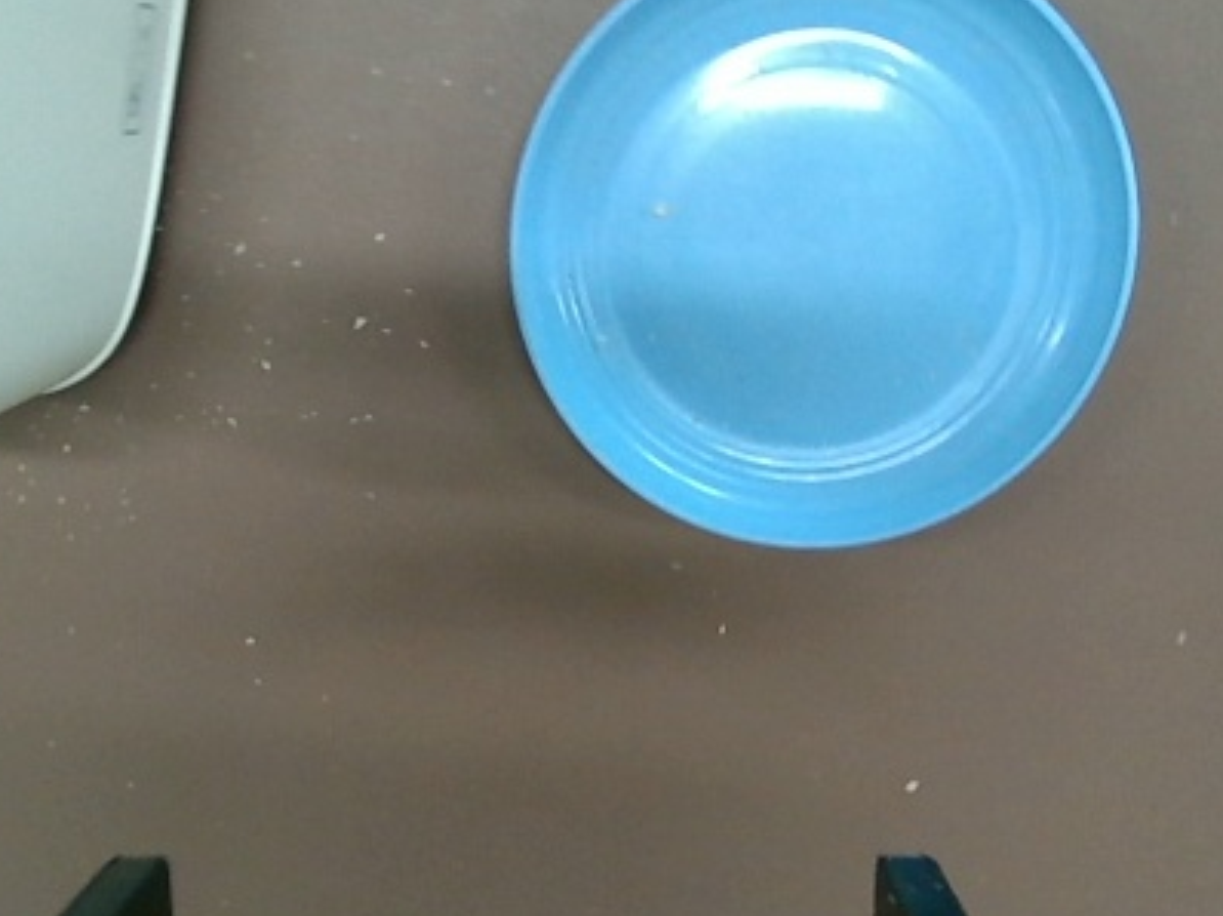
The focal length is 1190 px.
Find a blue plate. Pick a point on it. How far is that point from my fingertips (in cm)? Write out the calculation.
Where the fingertips would meet: pixel (529, 881), depth: about 16.4 cm
Blue plate: pixel (828, 204), depth: about 39.2 cm
Forward = object depth - fingertip depth = 39.2 - 16.4 = 22.8 cm
Right of the fingertips: about 8.4 cm
Down from the fingertips: about -13.7 cm
Distance = sqrt(forward^2 + right^2 + down^2) = sqrt(22.8^2 + 8.4^2 + (-13.7)^2) = 27.9 cm
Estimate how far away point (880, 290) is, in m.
0.399
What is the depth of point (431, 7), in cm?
38.0
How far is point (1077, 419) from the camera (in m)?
0.418
